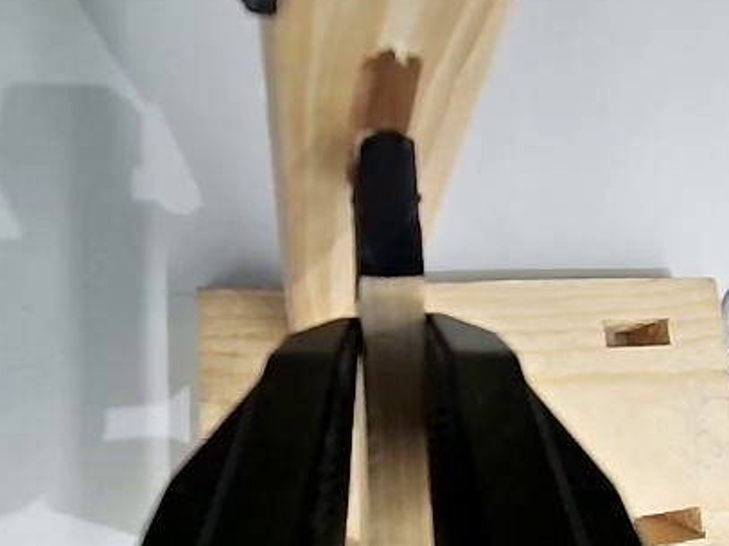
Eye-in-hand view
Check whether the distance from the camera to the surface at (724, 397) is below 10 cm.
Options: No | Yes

No

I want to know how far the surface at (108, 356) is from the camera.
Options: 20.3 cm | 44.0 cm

20.3 cm

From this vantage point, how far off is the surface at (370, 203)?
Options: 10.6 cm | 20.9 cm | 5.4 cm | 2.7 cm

10.6 cm

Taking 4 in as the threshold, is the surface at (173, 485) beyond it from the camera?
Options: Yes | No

No

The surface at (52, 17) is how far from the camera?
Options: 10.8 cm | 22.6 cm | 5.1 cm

22.6 cm

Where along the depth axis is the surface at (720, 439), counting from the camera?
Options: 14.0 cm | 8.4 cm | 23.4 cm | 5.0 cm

23.4 cm

